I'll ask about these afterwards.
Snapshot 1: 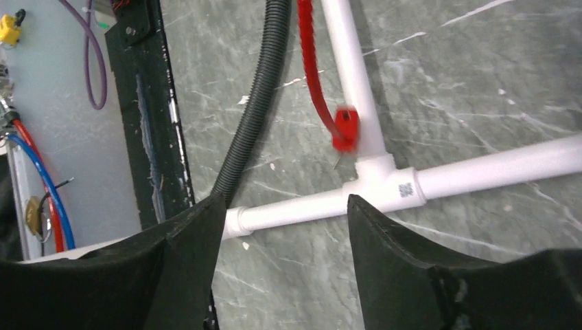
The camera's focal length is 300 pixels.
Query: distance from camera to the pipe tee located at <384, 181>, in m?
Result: The camera is separated from the pipe tee located at <384, 181> by 0.253 meters.
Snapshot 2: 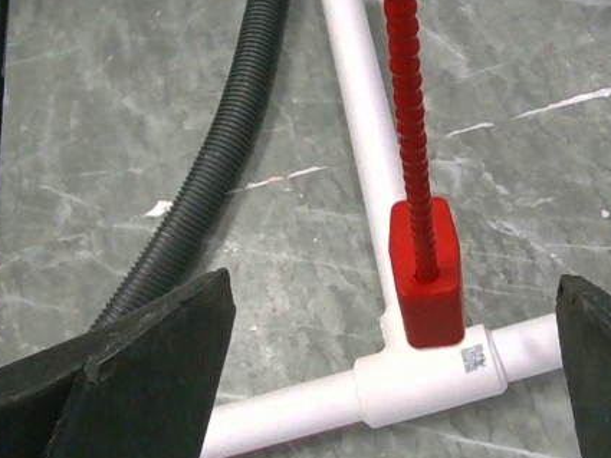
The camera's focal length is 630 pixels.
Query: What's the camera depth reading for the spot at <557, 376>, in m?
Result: The picture puts the spot at <557, 376> at a depth of 0.289 meters.
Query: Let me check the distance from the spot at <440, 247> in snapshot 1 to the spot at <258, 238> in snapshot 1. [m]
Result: From the spot at <440, 247> in snapshot 1 to the spot at <258, 238> in snapshot 1 it is 0.297 meters.
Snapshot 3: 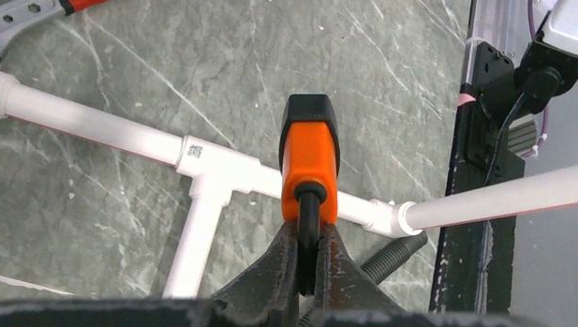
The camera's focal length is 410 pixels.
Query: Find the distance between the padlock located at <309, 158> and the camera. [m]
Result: Along the camera's viewing axis, the padlock located at <309, 158> is 0.135 meters out.
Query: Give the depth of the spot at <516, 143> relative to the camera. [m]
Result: The distance between the lens and the spot at <516, 143> is 0.537 meters.
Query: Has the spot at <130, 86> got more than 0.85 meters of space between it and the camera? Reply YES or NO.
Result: NO
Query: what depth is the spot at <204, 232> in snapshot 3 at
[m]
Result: The distance from the camera to the spot at <204, 232> in snapshot 3 is 0.333 meters.
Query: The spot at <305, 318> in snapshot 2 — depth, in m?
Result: The spot at <305, 318> in snapshot 2 has a depth from the camera of 0.343 meters.
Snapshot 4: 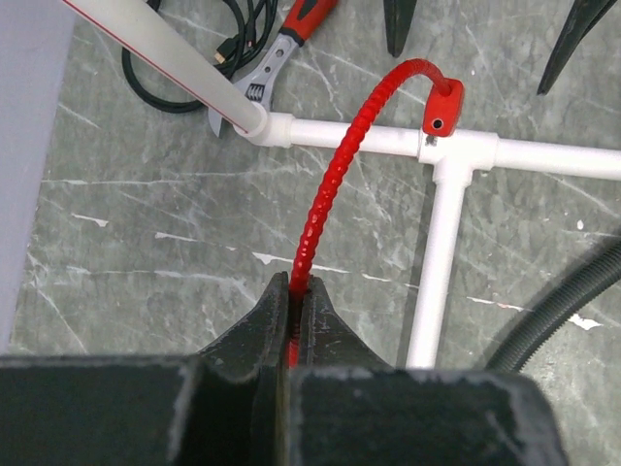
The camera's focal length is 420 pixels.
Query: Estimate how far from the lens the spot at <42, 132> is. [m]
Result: Along the camera's viewing axis, the spot at <42, 132> is 0.486 meters out.
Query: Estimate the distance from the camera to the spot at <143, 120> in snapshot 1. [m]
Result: The distance from the camera to the spot at <143, 120> in snapshot 1 comes out to 0.443 meters.
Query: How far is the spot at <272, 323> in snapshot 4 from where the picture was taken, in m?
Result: The camera is separated from the spot at <272, 323> in snapshot 4 by 0.098 meters.
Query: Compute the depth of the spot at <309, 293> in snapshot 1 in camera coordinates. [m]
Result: The spot at <309, 293> in snapshot 1 appears at a camera distance of 0.329 meters.
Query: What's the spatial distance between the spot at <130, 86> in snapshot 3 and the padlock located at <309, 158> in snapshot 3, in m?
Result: The 3D distance between the spot at <130, 86> in snapshot 3 and the padlock located at <309, 158> in snapshot 3 comes to 0.284 meters.
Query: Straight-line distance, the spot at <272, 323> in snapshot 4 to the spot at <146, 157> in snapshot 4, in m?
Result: Measured point to point, the spot at <272, 323> in snapshot 4 and the spot at <146, 157> in snapshot 4 are 0.418 meters apart.
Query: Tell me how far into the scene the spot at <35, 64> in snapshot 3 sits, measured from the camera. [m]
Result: From the lens, the spot at <35, 64> in snapshot 3 is about 0.347 meters away.
